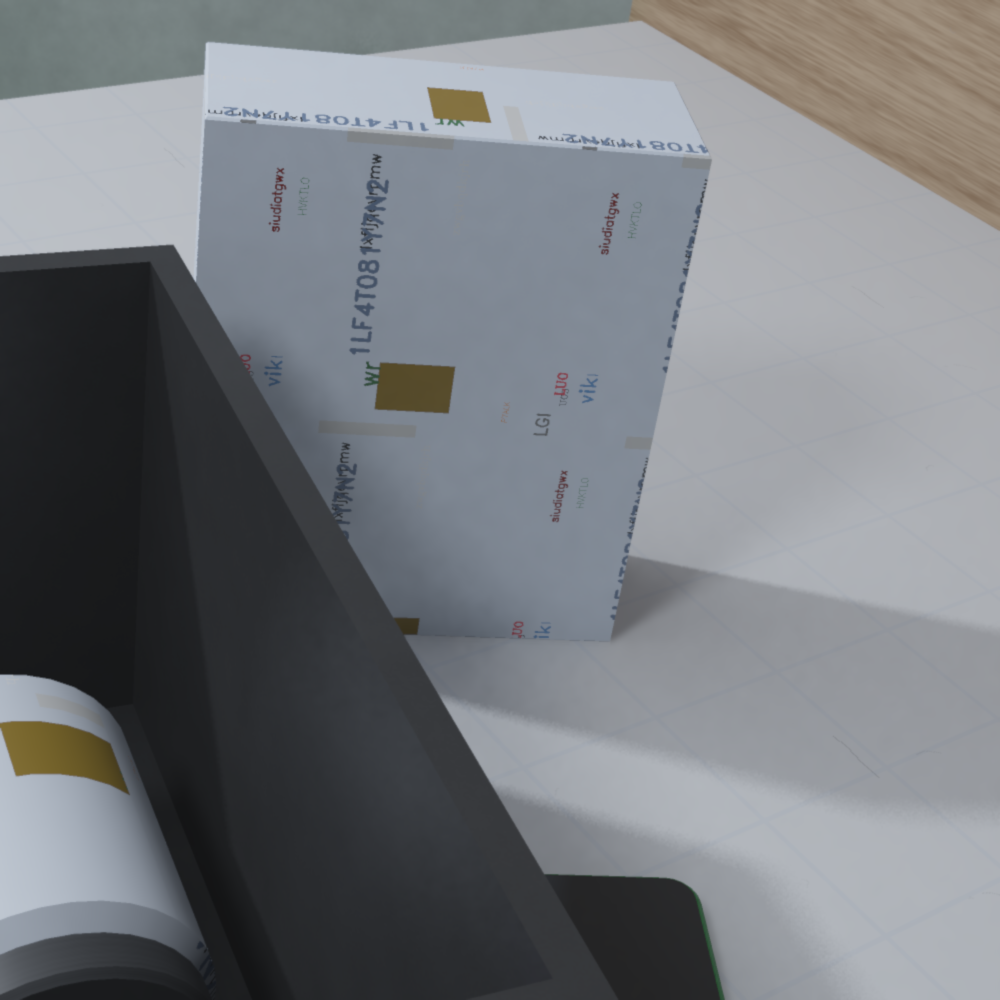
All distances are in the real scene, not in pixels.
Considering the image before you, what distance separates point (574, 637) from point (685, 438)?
16.3 centimetres

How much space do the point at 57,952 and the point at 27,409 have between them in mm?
182

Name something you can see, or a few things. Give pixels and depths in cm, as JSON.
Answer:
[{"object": "box", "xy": [456, 312], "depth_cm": 63.2}]

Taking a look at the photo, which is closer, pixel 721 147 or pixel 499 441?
pixel 499 441

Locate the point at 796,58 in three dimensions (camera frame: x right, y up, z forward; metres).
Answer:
(0.181, 0.269, 1.178)

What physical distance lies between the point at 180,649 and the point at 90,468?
0.063m

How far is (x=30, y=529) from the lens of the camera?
0.594 metres

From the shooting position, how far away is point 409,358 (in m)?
0.640

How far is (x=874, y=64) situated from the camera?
1.128m

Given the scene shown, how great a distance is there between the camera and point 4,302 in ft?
1.795

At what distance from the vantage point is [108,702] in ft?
2.119

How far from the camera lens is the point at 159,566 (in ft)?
1.944

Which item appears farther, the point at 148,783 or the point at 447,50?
the point at 447,50

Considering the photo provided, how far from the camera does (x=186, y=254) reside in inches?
36.51

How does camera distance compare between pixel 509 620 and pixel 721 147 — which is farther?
pixel 721 147

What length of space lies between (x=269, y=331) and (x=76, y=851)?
0.210 metres

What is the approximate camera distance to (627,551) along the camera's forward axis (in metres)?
0.696

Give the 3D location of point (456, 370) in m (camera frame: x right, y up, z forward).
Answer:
(-0.014, 0.043, 0.644)
